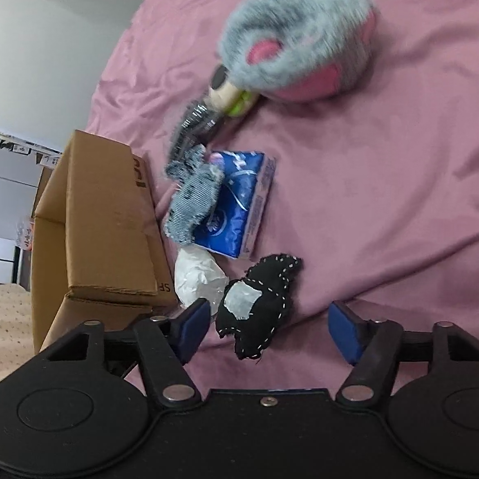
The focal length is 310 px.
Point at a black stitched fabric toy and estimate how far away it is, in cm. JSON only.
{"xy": [260, 306], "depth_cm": 15.6}
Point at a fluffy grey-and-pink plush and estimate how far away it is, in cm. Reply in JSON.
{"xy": [297, 40], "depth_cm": 14.1}
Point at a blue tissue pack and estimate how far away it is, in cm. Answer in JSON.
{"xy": [242, 208], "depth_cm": 18.6}
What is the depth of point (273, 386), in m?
0.173
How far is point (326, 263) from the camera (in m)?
0.166
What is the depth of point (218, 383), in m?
0.197
